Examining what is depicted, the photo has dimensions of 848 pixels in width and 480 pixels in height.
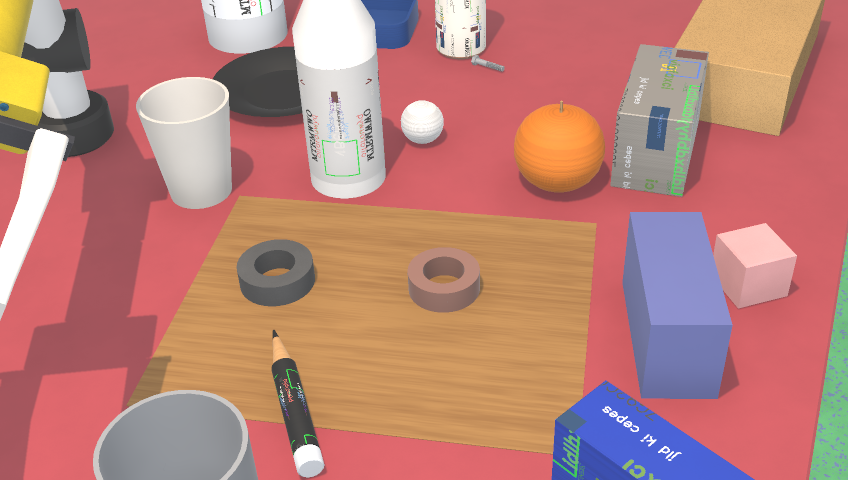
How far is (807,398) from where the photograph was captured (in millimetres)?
702

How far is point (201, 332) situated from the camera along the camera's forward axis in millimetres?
775

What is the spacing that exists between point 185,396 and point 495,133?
18.74 inches

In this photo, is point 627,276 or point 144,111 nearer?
point 627,276

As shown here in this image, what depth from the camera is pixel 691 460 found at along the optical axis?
0.45 metres

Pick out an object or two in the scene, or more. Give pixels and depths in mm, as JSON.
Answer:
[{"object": "marker", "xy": [295, 412], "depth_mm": 685}, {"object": "box", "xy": [658, 120], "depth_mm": 850}]

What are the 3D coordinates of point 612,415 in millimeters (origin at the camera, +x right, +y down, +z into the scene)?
(86, 80, 472)

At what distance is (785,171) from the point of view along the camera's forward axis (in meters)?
0.91

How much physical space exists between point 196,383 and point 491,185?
1.051 ft

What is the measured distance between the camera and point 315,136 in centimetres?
87.4

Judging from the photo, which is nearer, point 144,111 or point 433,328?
point 433,328

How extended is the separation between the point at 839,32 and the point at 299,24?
617 mm

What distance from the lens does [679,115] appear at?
0.85 m

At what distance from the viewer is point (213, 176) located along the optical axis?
0.88 meters

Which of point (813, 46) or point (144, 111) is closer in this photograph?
point (144, 111)

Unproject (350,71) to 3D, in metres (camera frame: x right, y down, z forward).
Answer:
(-0.059, -0.135, 0.831)

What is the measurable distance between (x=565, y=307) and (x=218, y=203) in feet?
1.06

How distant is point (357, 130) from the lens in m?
0.87
